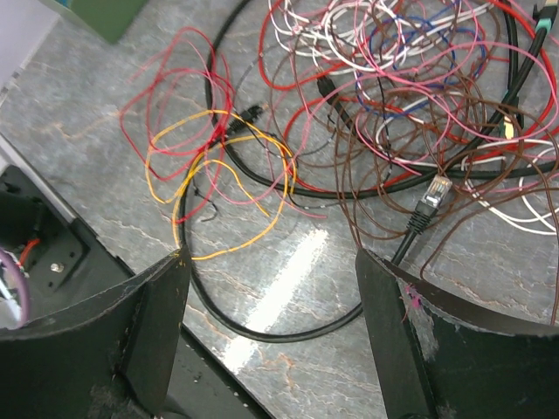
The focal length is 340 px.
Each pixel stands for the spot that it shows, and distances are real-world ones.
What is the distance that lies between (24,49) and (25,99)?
0.145 meters

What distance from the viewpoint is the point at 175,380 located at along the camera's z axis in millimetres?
301

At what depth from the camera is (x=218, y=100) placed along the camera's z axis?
1.192ft

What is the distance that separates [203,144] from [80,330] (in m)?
0.277

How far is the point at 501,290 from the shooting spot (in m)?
0.237

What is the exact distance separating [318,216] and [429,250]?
0.092 metres

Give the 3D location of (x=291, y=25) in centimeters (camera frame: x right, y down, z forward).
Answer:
(1.4, -19.3, 35.5)

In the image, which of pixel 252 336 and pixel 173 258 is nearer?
pixel 173 258

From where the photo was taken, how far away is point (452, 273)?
0.819ft

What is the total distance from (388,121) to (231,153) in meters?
0.146

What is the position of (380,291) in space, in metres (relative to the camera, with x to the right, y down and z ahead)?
(0.035, 0.027, 0.115)

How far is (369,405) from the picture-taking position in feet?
0.811

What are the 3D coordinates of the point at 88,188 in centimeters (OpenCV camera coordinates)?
(-22.3, -2.6, 39.9)

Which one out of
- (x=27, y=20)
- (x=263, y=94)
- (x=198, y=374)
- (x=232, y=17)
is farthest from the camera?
(x=27, y=20)

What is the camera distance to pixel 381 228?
0.847 feet

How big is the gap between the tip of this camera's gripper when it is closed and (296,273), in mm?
145

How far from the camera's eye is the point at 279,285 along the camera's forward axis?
0.957ft

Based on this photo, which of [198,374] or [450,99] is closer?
[450,99]

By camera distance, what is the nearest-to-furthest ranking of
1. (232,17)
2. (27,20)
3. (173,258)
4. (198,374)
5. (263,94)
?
1. (173,258)
2. (198,374)
3. (263,94)
4. (232,17)
5. (27,20)

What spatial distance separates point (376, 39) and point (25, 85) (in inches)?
19.49

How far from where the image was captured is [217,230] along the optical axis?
1.067 feet

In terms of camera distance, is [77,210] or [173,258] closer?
[173,258]

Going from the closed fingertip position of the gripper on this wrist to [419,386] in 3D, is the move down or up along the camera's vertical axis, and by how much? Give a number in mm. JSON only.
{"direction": "down", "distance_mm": 23}

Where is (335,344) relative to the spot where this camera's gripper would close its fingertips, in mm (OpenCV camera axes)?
(47, 84, 116)

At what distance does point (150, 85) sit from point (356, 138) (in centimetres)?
26.5

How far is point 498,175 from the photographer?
0.803ft

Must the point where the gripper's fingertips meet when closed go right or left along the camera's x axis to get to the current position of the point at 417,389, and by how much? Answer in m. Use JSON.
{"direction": "right", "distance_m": 0.037}
